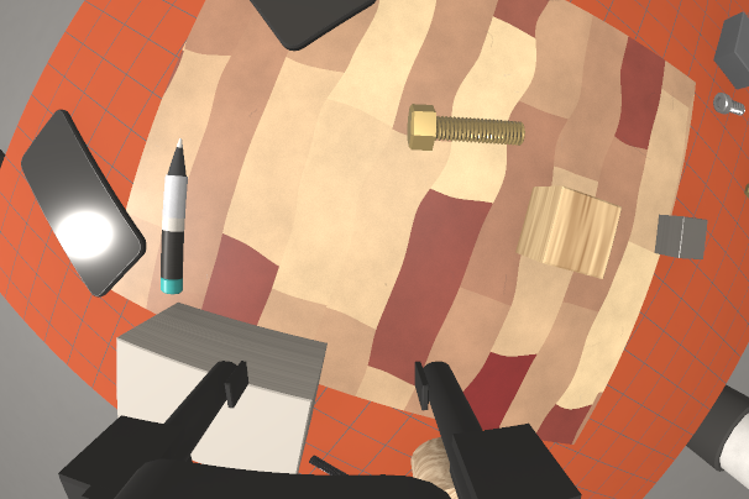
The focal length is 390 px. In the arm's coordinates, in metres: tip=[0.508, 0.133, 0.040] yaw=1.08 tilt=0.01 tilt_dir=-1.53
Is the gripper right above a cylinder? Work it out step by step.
Cylinder: at (433, 466)
Spot straight below the gripper: (343, 305)
Offset right in the image ≈ 0.057 m
Offset up in the image ≈ -0.111 m
Image right, in the arm's axes = (cos(yaw), sin(yaw)) = (cos(1.08), sin(1.08)) = (0.471, 0.882)
Image up, in the arm's axes = (-sin(yaw), cos(yaw)) = (-0.882, 0.471)
Move = offset right × image right + offset up × image up = 0.057 × (0.471, 0.882) + (-0.111) × (-0.882, 0.471) = (0.125, -0.002) m
Goal = tip + move = (0.508, 0.133) + (0.125, -0.002) = (0.633, 0.131) m
Distance to move = √(0.125² + (-0.002)²) = 0.125 m
Lined up (within 0.02 m)? 0.125 ≥ 0.02, so no
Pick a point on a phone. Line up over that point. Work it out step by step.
Phone: at (82, 205)
Spot straight below the gripper: (343, 305)
Offset right in the image ≈ -0.197 m
Offset up in the image ≈ 0.069 m
Image right, in the arm's axes = (cos(yaw), sin(yaw)) = (cos(1.08), sin(1.08)) = (0.471, 0.882)
Image up, in the arm's axes = (-sin(yaw), cos(yaw)) = (-0.882, 0.471)
Move = offset right × image right + offset up × image up = -0.197 × (0.471, 0.882) + 0.069 × (-0.882, 0.471) = (-0.154, -0.141) m
Goal = tip + move = (0.508, 0.133) + (-0.154, -0.141) = (0.354, -0.008) m
Distance to move = √((-0.154)² + (-0.141)²) = 0.209 m
Lined up to begin with (within 0.02 m)? 0.209 ≥ 0.02, so no
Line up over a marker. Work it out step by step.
Marker: at (173, 224)
Spot straight below the gripper: (343, 305)
Offset right in the image ≈ -0.110 m
Offset up in the image ≈ 0.056 m
Image right, in the arm's axes = (cos(yaw), sin(yaw)) = (cos(1.08), sin(1.08)) = (0.471, 0.882)
Image up, in the arm's axes = (-sin(yaw), cos(yaw)) = (-0.882, 0.471)
Move = offset right × image right + offset up × image up = -0.110 × (0.471, 0.882) + 0.056 × (-0.882, 0.471) = (-0.101, -0.071) m
Goal = tip + move = (0.508, 0.133) + (-0.101, -0.071) = (0.407, 0.062) m
Distance to move = √((-0.101)² + (-0.071)²) = 0.123 m
Lined up to begin with (within 0.02 m)? 0.123 ≥ 0.02, so no
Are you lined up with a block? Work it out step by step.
Block: at (265, 406)
Spot straight below the gripper: (343, 305)
Offset right in the image ≈ -0.036 m
Offset up in the image ≈ -0.032 m
Image right, in the arm's axes = (cos(yaw), sin(yaw)) = (cos(1.08), sin(1.08)) = (0.471, 0.882)
Image up, in the arm's axes = (-sin(yaw), cos(yaw)) = (-0.882, 0.471)
Move = offset right × image right + offset up × image up = -0.036 × (0.471, 0.882) + (-0.032) × (-0.882, 0.471) = (0.011, -0.047) m
Goal = tip + move = (0.508, 0.133) + (0.011, -0.047) = (0.519, 0.086) m
Distance to move = √(0.011² + (-0.047)²) = 0.048 m
Lined up (within 0.02 m)? 0.048 ≥ 0.02, so no
